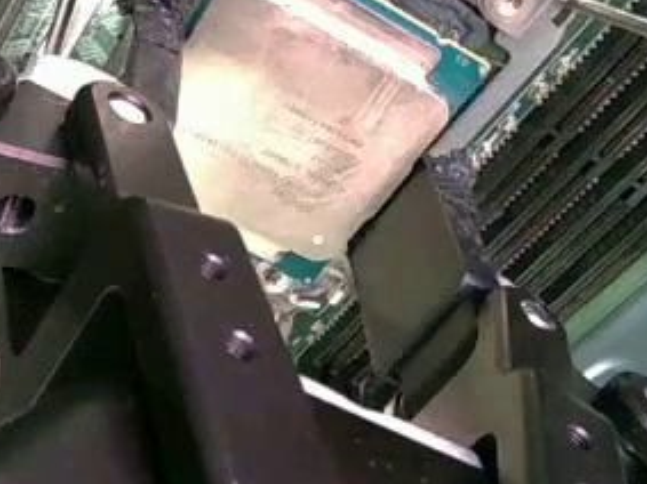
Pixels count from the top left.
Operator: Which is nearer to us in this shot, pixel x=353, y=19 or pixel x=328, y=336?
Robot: Pixel x=353, y=19.
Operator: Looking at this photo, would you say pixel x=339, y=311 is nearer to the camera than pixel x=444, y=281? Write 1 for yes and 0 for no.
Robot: 0
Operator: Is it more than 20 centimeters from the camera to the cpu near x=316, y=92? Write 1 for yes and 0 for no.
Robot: 0
